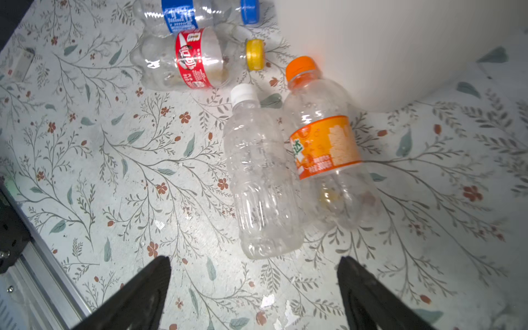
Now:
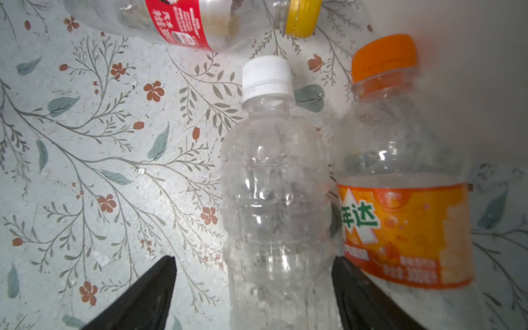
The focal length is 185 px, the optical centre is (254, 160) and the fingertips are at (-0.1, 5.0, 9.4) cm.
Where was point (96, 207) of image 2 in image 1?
[155, 192]
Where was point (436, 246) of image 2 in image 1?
[327, 147]
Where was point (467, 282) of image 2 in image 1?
[349, 163]
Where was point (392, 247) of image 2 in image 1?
[309, 156]
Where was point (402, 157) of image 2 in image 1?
[309, 111]
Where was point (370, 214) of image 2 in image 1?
[299, 144]
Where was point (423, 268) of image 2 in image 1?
[323, 161]
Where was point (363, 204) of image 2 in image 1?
[295, 141]
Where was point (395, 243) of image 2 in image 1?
[310, 153]
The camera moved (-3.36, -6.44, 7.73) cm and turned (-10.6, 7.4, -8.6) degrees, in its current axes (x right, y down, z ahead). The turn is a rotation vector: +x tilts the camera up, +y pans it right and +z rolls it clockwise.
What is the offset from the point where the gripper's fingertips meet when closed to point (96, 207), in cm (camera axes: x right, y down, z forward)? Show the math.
Match in image 1: (155, 192)
Lens distortion: small
Corrected for the turn = (155, 192) rotated by (10.6, -7.4, 8.6) degrees = (121, 141)
Parallax in y = 141 - 207 = -66 px
Pixels from centre = 141 - 160 = -19 px
Depth = (focal length * move down - pixels from centre * move ahead) / parallax = (185 * (-6.44) - (-19) * 7.73) / (-66) = (-1191.4 - (-146.87)) / (-66) = -1044.53 / (-66) = 15.8 cm
Right of the camera: about -13.5 cm
Down from the camera: about 3.7 cm
Offset = (right, down, depth) - fingertips = (-13.5, 3.7, 15.8) - (-0.1, 5.0, 9.4) = (-13.4, -1.3, 6.4) cm
Between the fingers? no
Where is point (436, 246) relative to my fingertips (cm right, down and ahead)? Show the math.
Match in image 1: (327, 147)
Lens distortion: small
Corrected for the turn = (327, 147) rotated by (10.6, -7.4, 8.6) degrees = (306, 122)
Parallax in x = 306 - 436 = -130 px
Pixels from centre = 306 - 254 = 52 px
Depth = (focal length * move right - pixels from centre * move ahead) / parallax = (185 * (-3.36) - 52 * 7.73) / (-130) = (-621.6 - 401.96) / (-130) = -1023.56 / (-130) = 7.9 cm
Right of the camera: about 7.7 cm
Down from the camera: about 3.4 cm
Offset = (right, down, depth) - fingertips = (7.7, 3.4, 7.9) - (-0.1, 5.0, 9.4) = (7.8, -1.6, -1.5) cm
Between the fingers? no
